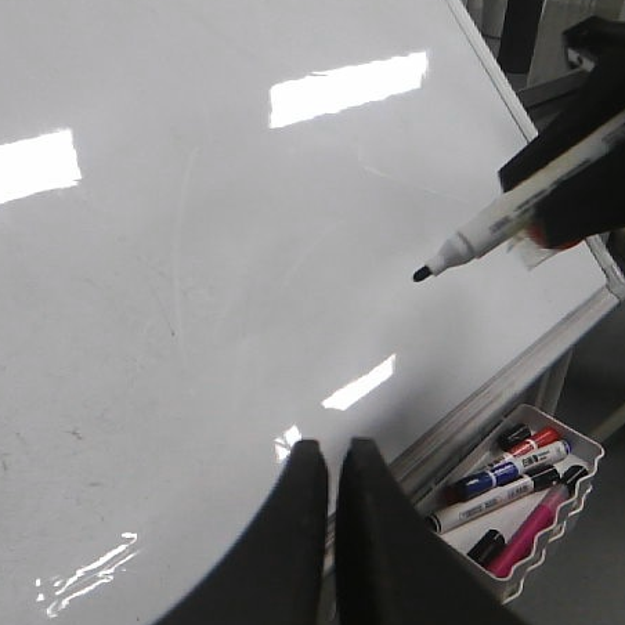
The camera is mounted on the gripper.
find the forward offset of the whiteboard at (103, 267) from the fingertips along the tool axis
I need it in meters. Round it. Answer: roughly 0.18 m
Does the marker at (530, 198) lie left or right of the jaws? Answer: right
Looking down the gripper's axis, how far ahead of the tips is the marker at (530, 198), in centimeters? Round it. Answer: roughly 16 cm
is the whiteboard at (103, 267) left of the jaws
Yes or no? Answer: yes
